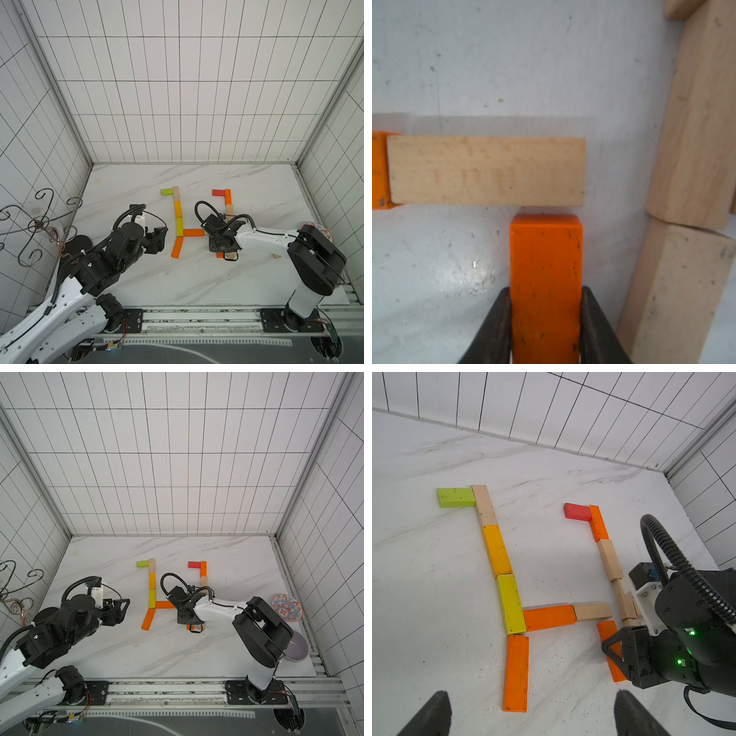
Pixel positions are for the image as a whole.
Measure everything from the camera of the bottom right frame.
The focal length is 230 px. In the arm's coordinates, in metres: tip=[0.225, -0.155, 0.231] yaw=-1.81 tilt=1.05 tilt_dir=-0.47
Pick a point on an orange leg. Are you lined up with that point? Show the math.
Orange leg: at (516, 673)
Spot straight below the gripper: (460, 711)
Gap right in the picture: about 0.064 m
Gap up in the picture: about 0.040 m
Picture right, in the arm's axes = (cos(yaw), sin(yaw)) = (cos(-1.81), sin(-1.81)) = (-0.237, -0.972)
Picture up, in the arm's axes = (-sin(yaw), cos(yaw)) = (0.972, -0.237)
Move = gap right * picture right + gap up * picture up = 0.064 * (-0.237, -0.972) + 0.040 * (0.972, -0.237) = (0.024, -0.072) m
Target = tip + move = (0.225, -0.155) + (0.024, -0.072) = (0.249, -0.227) m
Distance to move = sqrt(0.024^2 + (-0.072)^2) = 0.076 m
Lined up (within 0.02 m)? 0.076 >= 0.02, so no
